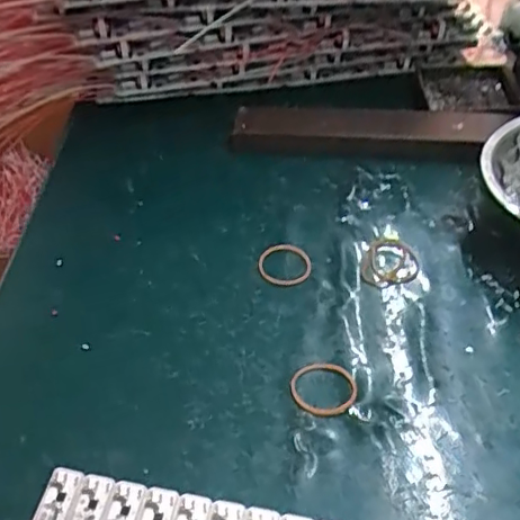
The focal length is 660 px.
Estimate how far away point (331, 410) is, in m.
0.32
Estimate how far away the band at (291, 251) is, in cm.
38.4
